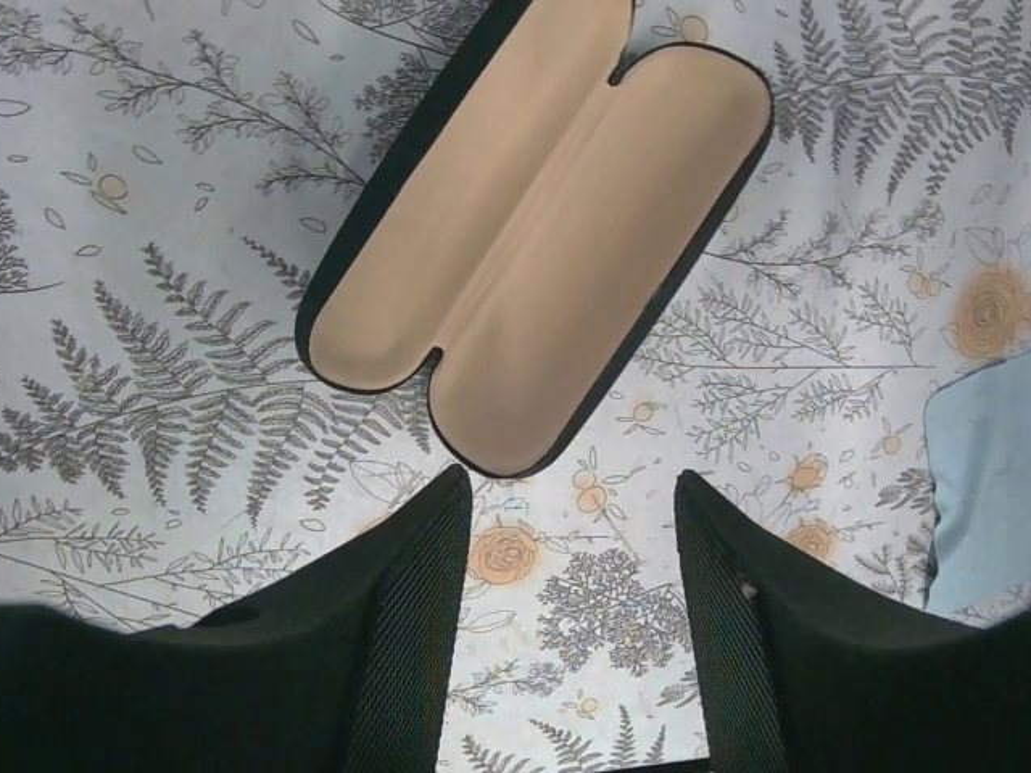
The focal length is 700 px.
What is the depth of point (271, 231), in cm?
22.8
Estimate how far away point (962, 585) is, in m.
0.368
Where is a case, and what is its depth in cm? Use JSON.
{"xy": [559, 177], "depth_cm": 24.7}
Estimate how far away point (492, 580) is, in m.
0.285
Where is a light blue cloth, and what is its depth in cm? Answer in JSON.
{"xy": [1030, 422], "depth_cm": 35.5}
